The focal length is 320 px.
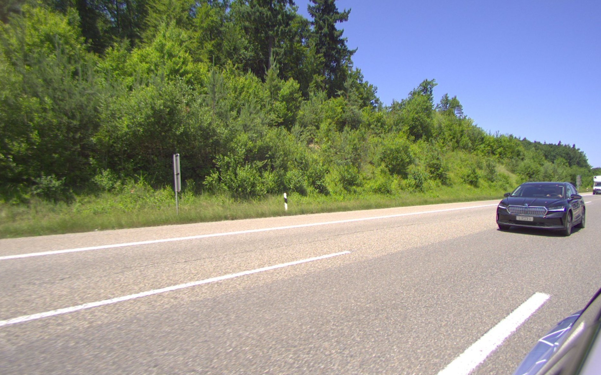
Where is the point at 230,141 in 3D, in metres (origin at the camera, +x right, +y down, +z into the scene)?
(-4.79, -3.00, 21.58)

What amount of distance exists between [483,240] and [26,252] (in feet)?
35.1

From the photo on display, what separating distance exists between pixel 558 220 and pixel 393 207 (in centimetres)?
1092

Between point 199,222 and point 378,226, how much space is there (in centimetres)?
662

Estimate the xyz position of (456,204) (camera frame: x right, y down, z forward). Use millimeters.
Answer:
(11218, 1170, 23116)

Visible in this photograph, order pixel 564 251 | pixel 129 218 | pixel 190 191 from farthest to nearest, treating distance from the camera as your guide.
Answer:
pixel 190 191 → pixel 129 218 → pixel 564 251

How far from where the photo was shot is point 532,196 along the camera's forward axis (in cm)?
1033

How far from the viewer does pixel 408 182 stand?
101ft

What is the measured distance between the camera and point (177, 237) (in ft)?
28.1

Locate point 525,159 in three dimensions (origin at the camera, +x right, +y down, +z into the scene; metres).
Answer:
(50.56, -6.17, 72.48)

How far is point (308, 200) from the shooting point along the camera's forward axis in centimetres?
2036

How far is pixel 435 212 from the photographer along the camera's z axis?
16956mm

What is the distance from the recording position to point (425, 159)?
125ft

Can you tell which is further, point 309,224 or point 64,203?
point 64,203

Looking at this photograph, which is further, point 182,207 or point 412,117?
point 412,117

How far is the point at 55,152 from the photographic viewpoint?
43.0ft

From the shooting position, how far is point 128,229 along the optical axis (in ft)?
33.0

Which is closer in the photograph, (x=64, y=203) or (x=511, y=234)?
(x=511, y=234)

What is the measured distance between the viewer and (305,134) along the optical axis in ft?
94.6

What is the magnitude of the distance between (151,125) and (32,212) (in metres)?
5.72

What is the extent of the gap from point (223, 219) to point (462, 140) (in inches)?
2318

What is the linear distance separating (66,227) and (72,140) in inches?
239

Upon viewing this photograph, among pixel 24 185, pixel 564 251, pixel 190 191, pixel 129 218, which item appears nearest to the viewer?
pixel 564 251
